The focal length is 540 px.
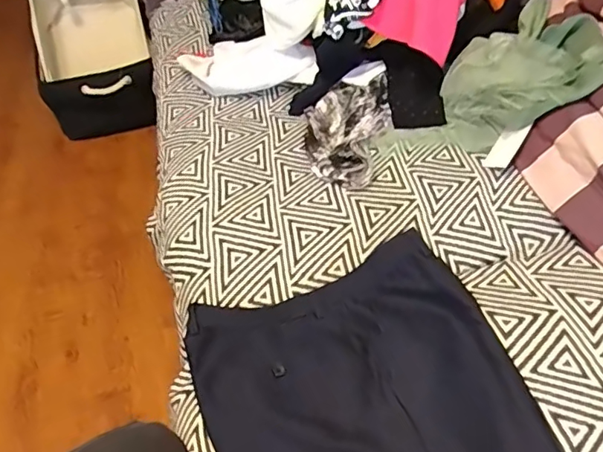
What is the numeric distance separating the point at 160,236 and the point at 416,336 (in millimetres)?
453

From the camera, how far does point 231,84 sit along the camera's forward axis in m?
1.081

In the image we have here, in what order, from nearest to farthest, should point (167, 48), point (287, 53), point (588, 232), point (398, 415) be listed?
point (398, 415), point (588, 232), point (287, 53), point (167, 48)

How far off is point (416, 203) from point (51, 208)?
1.013 metres

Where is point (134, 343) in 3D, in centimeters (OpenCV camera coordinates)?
(-35.6, 25.2, 115.2)

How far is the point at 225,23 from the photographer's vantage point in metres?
1.214

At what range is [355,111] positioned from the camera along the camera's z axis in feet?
3.221

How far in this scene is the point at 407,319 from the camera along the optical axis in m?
0.661

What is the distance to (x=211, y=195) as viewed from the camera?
882mm

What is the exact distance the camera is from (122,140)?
158.5 cm

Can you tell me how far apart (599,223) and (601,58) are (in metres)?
0.250

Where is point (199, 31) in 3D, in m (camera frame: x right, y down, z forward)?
(-0.243, -0.464, 1.283)

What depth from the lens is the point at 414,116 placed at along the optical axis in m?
0.975

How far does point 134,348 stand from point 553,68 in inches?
37.66

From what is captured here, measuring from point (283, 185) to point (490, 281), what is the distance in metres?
0.366

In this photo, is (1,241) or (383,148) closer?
(383,148)

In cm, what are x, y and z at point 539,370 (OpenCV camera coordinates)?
(27.8, 16.9, 62.4)

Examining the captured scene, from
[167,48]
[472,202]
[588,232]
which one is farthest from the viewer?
[167,48]

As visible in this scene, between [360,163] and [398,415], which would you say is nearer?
[398,415]

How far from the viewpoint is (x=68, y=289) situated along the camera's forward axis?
1.246 metres

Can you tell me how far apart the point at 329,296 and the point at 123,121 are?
1.166m

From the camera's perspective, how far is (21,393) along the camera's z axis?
106.2 centimetres

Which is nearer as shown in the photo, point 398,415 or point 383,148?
point 398,415
